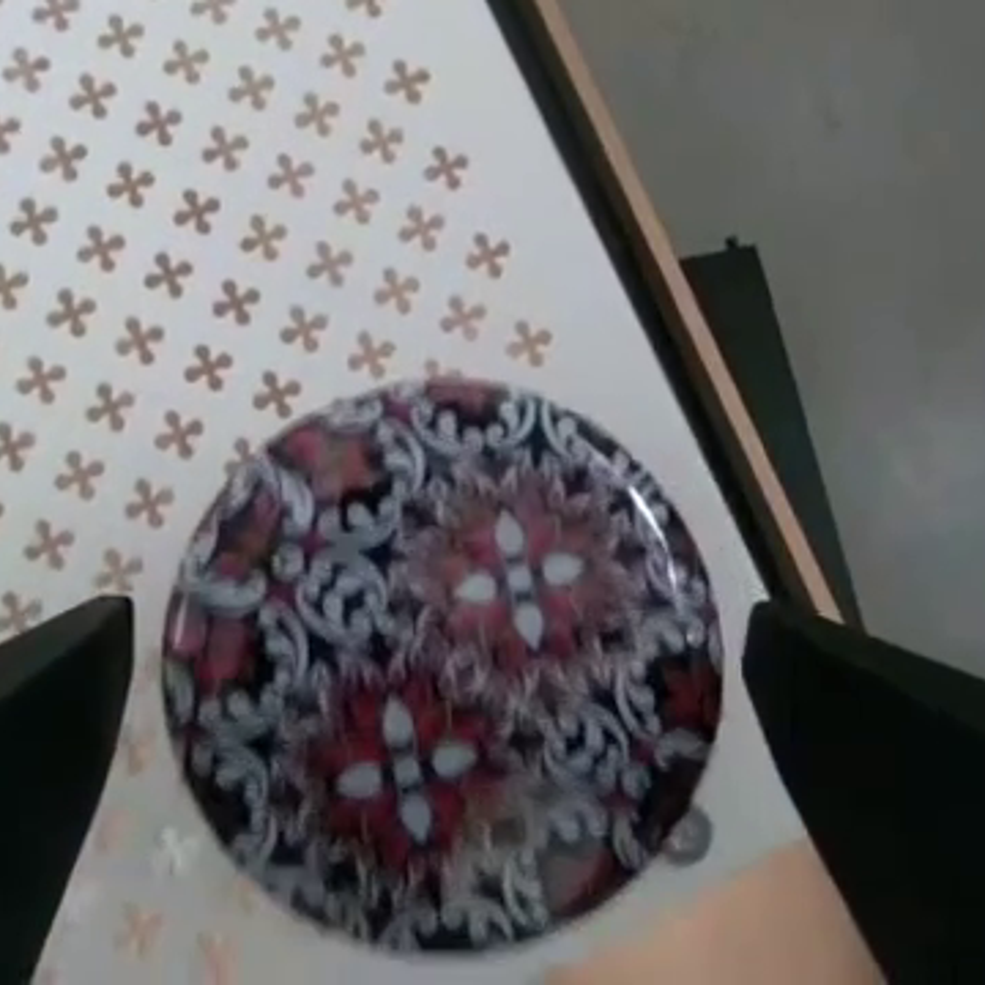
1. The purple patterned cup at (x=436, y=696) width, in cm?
Approximately 6.1 cm.
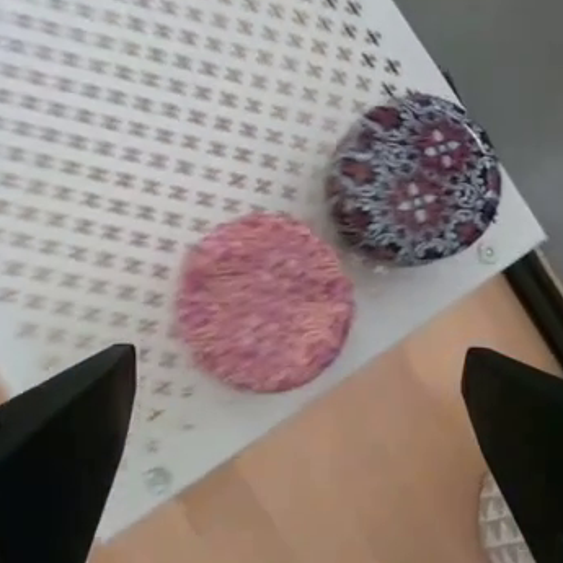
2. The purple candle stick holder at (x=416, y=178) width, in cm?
Approximately 6.4 cm.
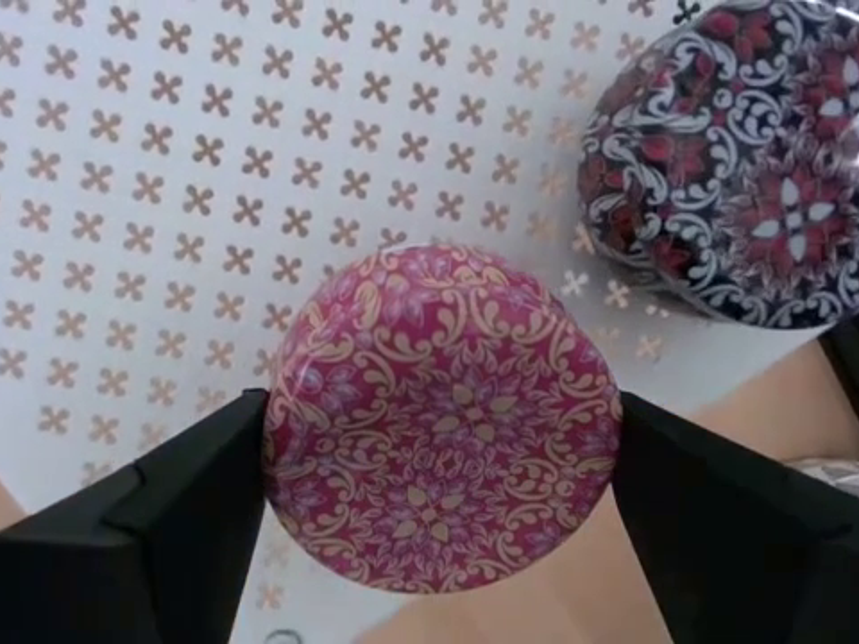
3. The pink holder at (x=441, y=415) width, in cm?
Approximately 5.5 cm.
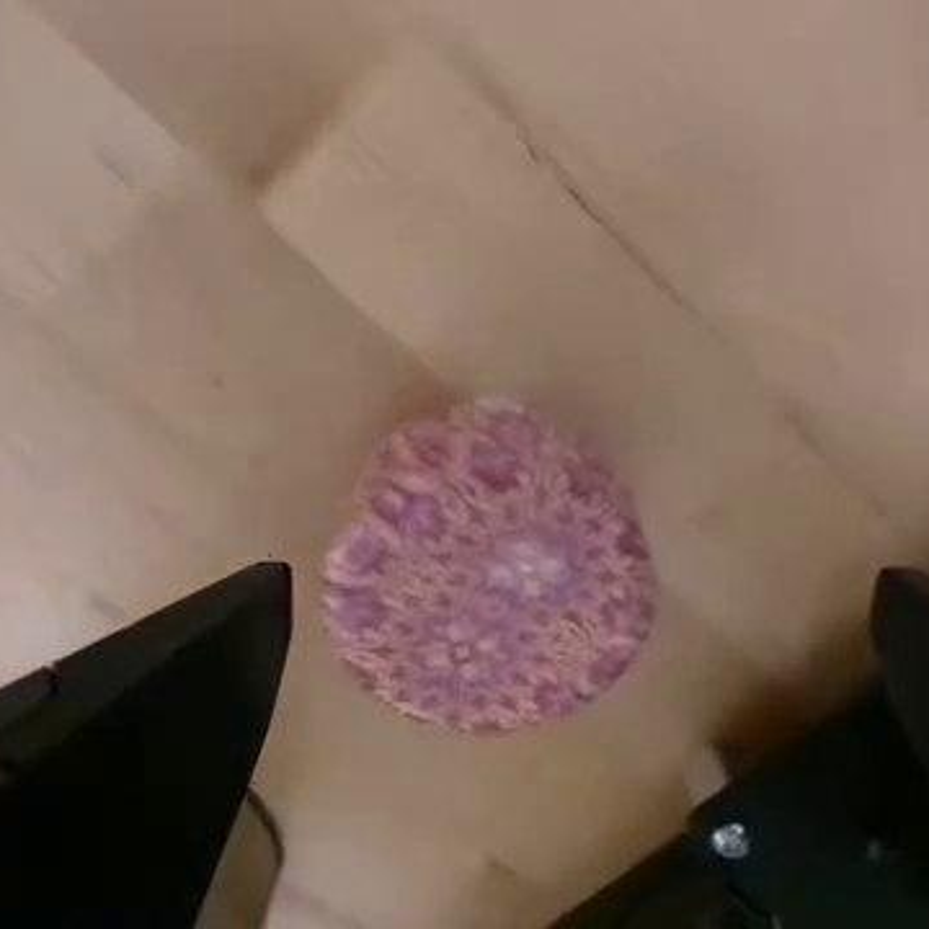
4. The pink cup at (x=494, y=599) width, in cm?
Approximately 5.6 cm.
